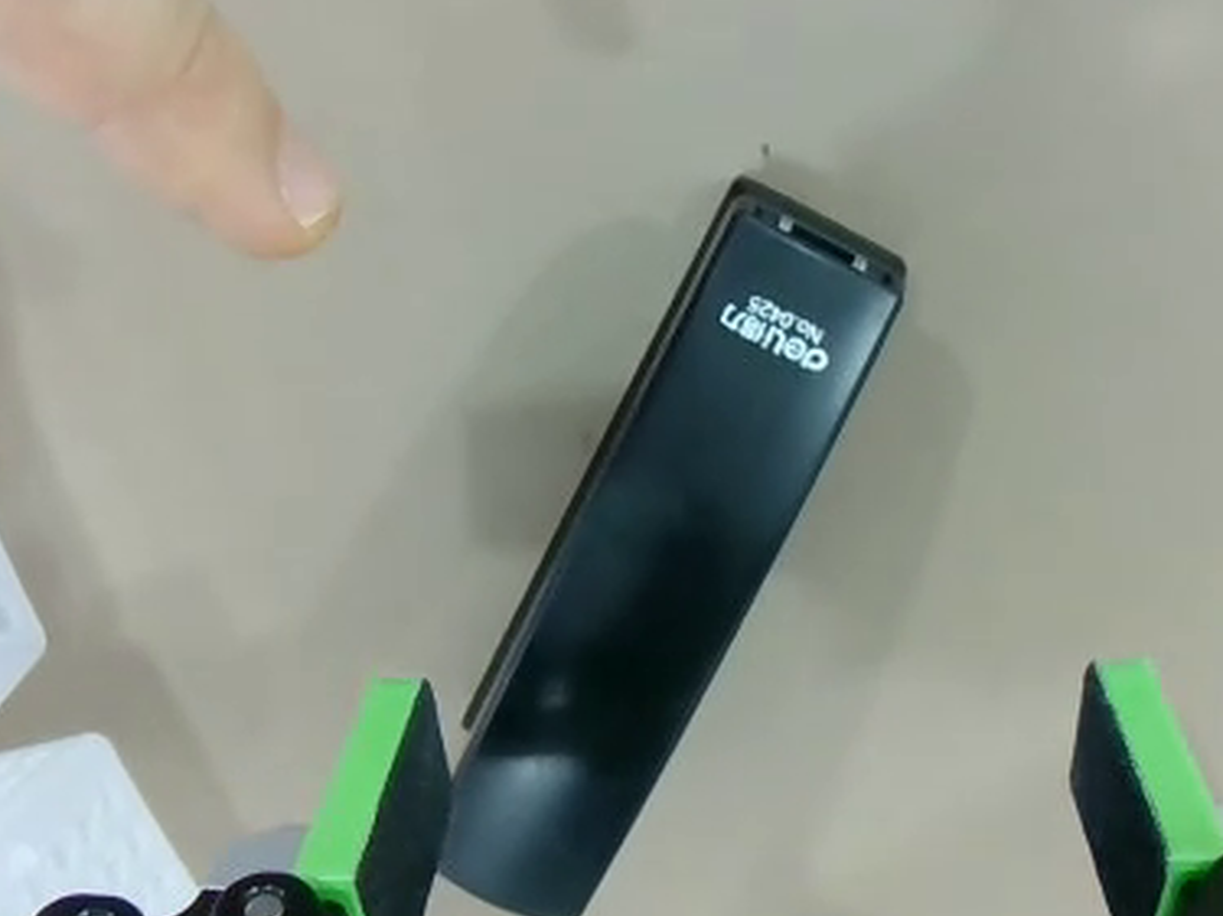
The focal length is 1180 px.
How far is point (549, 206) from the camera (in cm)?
19.8
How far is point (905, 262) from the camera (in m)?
0.197
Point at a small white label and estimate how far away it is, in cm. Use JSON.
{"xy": [761, 321], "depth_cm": 16.3}
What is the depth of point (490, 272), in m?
0.202
